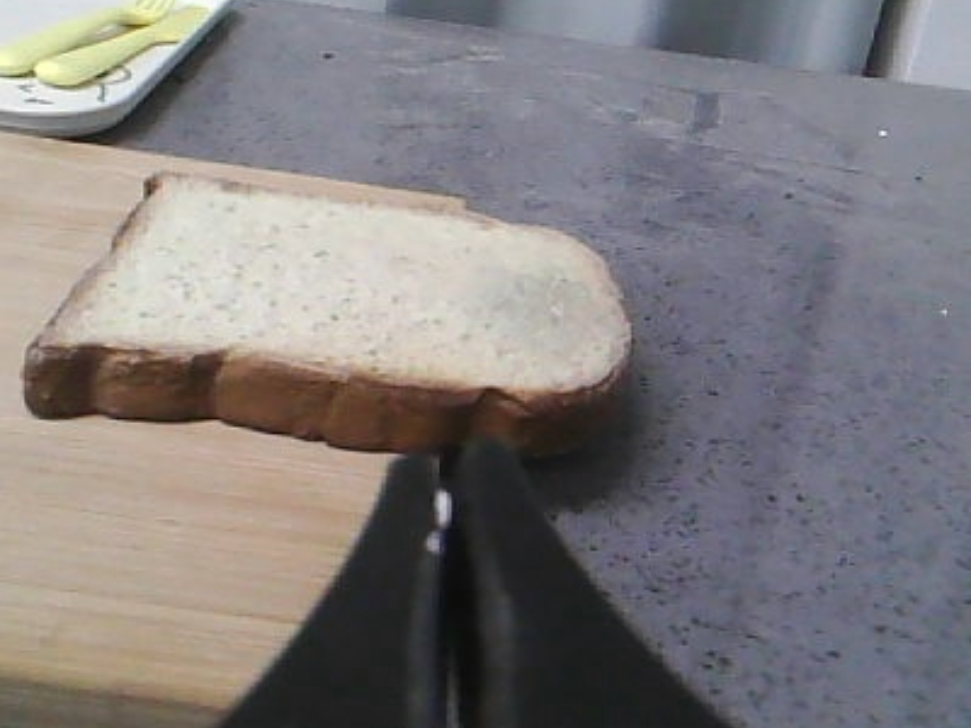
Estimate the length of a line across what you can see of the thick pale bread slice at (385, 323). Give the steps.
Real span ≈ 13.6 cm
Endpoints: (71, 291), (626, 348)
Span in pixels = √((626 - 71)² + (348 - 291)²) = 558 px
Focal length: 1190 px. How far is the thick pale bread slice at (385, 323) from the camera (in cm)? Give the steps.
Distance = focal length × real span / span in pixels = 1190 × 13.6 / 558 = 29.0 cm
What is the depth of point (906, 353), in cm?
38.8
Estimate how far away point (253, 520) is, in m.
0.244
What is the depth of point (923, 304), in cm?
42.6
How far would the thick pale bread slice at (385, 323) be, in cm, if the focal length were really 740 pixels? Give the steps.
Distance = focal length × real span / span in pixels = 740 × 13.6 / 558 = 18.0 cm
